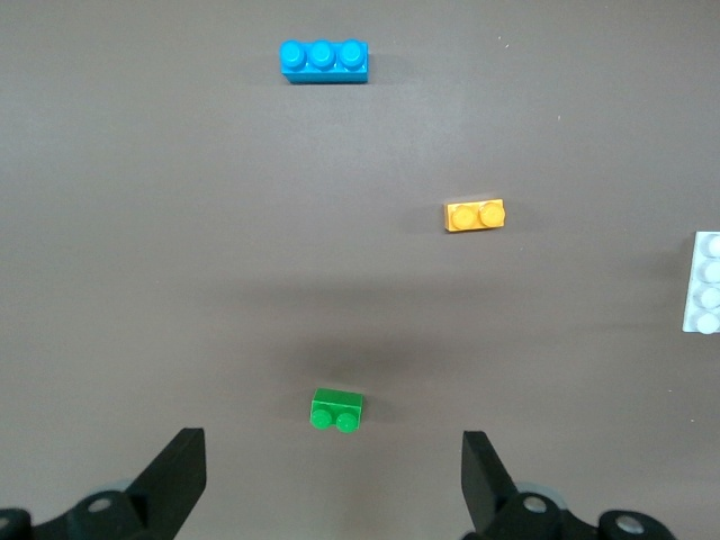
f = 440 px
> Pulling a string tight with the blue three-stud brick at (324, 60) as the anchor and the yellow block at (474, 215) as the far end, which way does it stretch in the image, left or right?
right
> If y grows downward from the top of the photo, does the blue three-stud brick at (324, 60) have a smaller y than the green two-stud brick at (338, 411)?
yes
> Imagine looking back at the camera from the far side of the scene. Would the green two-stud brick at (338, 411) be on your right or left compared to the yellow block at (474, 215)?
right
